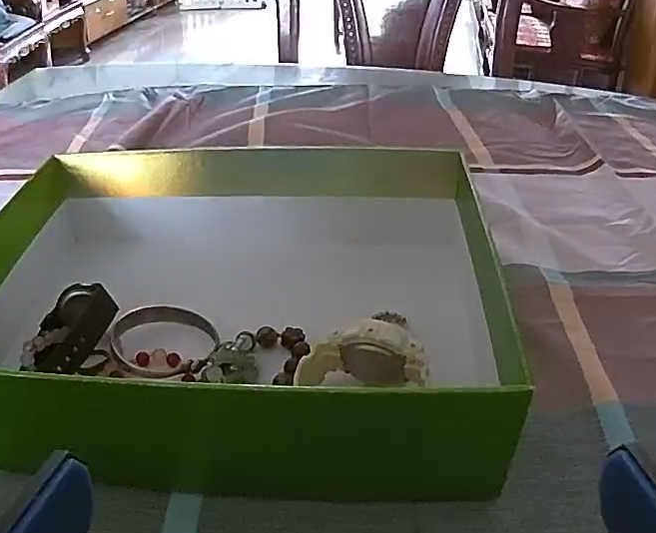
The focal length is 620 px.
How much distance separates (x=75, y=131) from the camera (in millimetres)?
606

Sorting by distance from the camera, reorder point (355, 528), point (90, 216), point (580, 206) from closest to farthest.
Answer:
point (355, 528), point (90, 216), point (580, 206)

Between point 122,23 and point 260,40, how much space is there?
3.645 feet

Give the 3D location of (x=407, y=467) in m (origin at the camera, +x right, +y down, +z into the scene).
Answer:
(0.032, 0.080, 0.236)

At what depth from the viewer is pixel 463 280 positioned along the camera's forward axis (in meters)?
0.342

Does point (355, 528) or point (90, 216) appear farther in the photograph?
point (90, 216)

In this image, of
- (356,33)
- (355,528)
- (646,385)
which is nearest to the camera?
(355,528)

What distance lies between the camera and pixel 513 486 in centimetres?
25.7

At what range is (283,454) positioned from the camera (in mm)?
233

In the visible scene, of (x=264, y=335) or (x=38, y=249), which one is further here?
(x=38, y=249)

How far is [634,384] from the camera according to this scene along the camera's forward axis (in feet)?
0.999

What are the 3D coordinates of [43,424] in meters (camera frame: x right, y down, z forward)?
(-0.120, 0.066, 0.233)

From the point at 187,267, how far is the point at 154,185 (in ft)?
0.195

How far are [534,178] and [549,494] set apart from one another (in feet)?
1.043

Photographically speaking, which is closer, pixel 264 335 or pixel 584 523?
pixel 584 523

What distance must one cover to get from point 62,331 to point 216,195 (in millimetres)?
135

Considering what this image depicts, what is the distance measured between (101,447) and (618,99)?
69.6 centimetres

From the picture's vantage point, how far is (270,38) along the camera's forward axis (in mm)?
3732

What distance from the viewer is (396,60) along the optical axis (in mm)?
1018

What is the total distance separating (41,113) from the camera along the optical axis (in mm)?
655

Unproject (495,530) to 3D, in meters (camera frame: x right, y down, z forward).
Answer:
(0.071, 0.113, 0.239)

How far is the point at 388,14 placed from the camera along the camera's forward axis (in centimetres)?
98.7

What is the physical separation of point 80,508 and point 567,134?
1.913 ft
